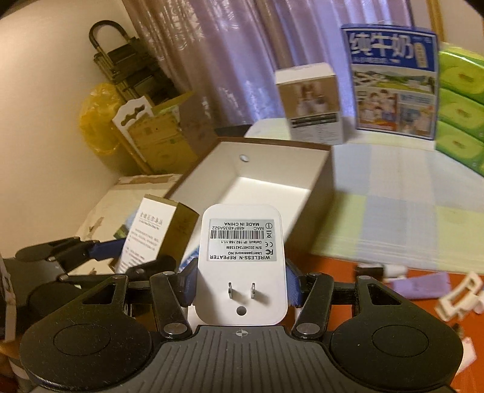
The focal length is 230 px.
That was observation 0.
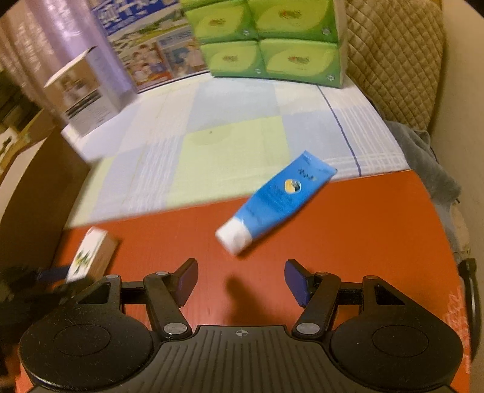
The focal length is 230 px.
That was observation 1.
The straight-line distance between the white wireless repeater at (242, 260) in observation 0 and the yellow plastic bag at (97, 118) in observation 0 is 1.461 metres.
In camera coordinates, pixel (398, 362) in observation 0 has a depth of 0.036 metres.
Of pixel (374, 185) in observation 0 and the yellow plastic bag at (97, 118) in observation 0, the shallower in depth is pixel (374, 185) in observation 0.
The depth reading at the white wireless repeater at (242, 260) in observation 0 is 0.129 metres.
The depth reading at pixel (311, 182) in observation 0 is 0.425 metres.
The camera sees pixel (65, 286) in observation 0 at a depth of 0.115 metres.
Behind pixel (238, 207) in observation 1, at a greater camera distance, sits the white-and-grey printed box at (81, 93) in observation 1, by 0.131 metres.
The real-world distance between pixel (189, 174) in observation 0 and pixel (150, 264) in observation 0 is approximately 0.274 metres.
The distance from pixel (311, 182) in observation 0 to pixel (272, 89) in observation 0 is 1.277 metres.
